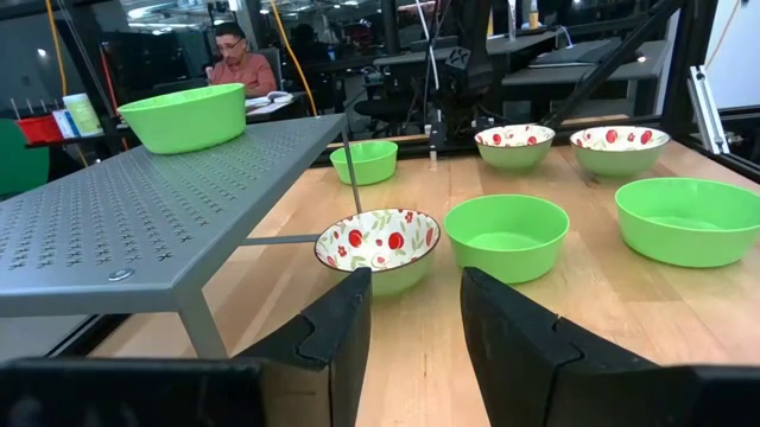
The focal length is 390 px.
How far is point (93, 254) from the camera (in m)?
0.187
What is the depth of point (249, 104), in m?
1.886
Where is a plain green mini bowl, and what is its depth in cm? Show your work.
Location: (185, 120)
Edges: (134, 130), (243, 110)
Size in pixels = sqrt((243 - 134)**2 + (130 - 110)**2) = 111 px
Actual size ~ 10.1 cm
Depth = focal length * actual size / size in pixels = 390 * 10.1 / 111 = 35.5 cm
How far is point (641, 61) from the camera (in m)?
1.003
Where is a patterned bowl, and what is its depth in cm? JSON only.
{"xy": [384, 239], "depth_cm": 42.7}
